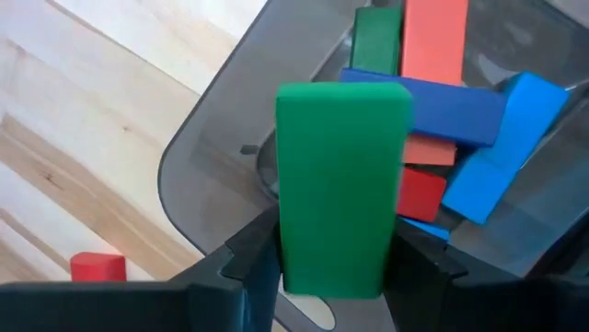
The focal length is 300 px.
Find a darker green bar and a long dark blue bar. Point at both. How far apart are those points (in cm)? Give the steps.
Darker green bar: at (377, 41), depth ≈ 15.5 cm
Long dark blue bar: at (433, 109), depth ≈ 14.0 cm
Gap in the image plane ≈ 4.4 cm
Depth gap = 15.5 − 14.0 = 1.5 cm
Total distance = √(gap in the image plane² + depth gap²) = √(4.4² + 1.5²) = 4.6 cm
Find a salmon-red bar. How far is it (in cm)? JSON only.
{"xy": [434, 41], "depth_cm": 14.8}
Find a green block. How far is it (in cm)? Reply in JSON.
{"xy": [342, 184], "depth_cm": 8.0}
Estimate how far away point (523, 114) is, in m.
0.143
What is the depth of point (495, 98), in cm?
13.5
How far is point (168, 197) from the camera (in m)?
0.210
